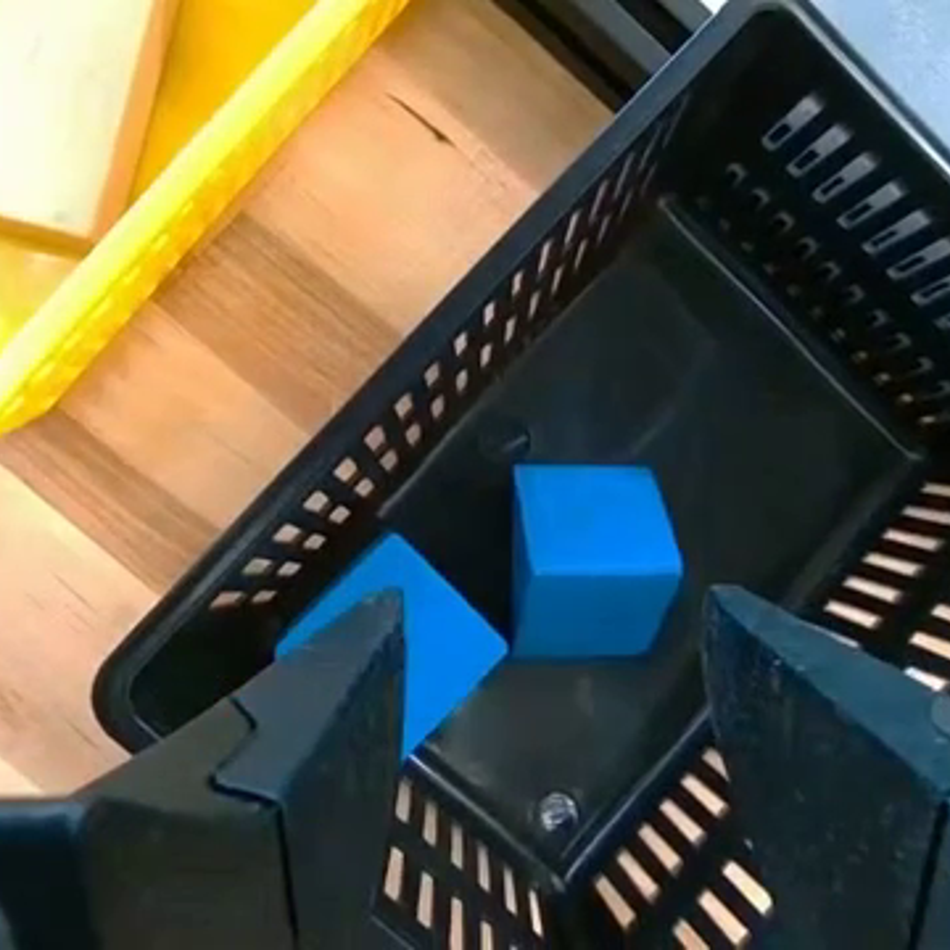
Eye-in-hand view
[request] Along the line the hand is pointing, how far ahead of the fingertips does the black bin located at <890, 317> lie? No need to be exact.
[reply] 8 cm
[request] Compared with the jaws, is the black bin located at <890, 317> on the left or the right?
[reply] right
